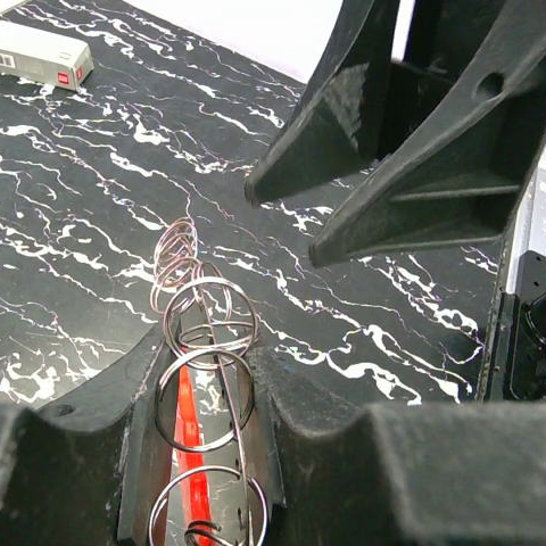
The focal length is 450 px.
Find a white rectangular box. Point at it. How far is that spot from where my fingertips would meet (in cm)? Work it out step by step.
Where the fingertips would meet: pixel (208, 332), depth: about 14.9 cm
White rectangular box: pixel (18, 50), depth: about 50.7 cm
Forward = object depth - fingertip depth = 50.7 - 14.9 = 35.8 cm
Right of the fingertips: about -22.2 cm
Down from the fingertips: about -27.7 cm
Total distance = sqrt(forward^2 + right^2 + down^2) = sqrt(35.8^2 + (-22.2)^2 + (-27.7)^2) = 50.4 cm
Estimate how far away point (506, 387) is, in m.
0.398
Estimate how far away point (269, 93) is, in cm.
59.6
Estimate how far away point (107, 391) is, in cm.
8.6
